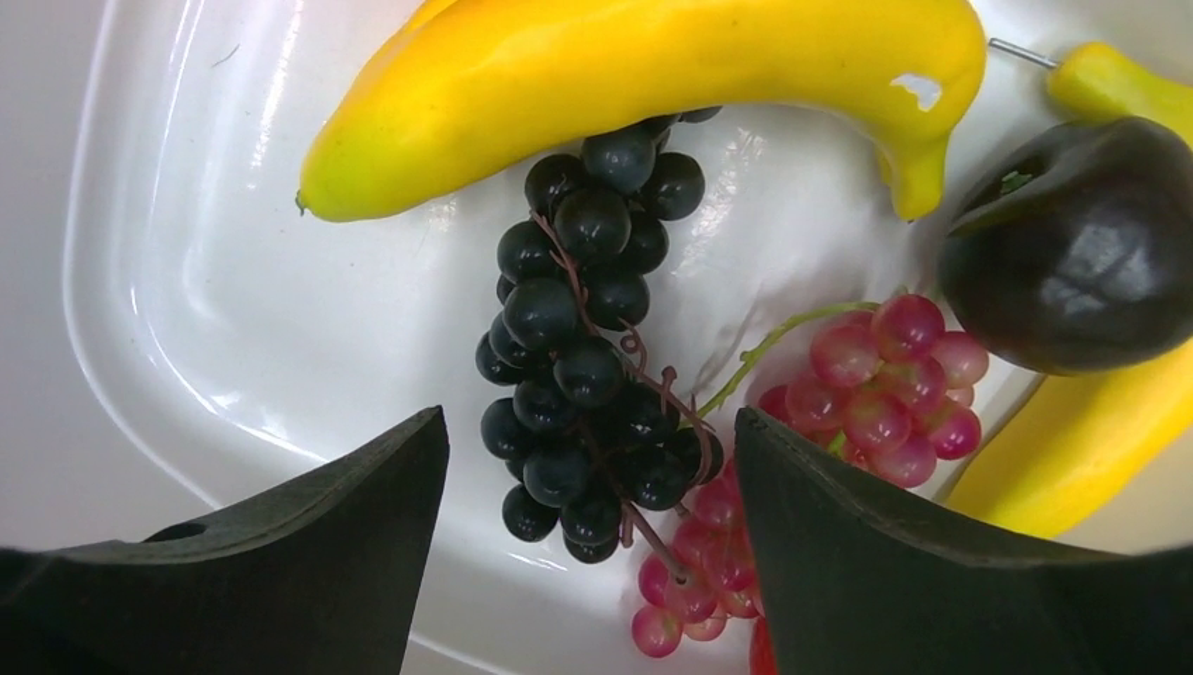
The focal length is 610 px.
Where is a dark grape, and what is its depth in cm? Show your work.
Position in the image: (591, 367)
Edge pixels: (574, 345), (605, 402)
Span in the image = sqrt((605 - 574)**2 + (402 - 345)**2) = 65 px
Real span ~ 1.6 cm
Depth = focal length * real span / span in the image = 610 * 1.6 / 65 = 15.0 cm
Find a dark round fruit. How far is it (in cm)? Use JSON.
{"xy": [1083, 246], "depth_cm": 13.8}
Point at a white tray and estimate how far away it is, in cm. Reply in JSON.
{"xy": [253, 281], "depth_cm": 18.6}
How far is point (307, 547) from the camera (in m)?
0.079
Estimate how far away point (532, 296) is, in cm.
14.8
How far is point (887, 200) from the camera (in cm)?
18.6
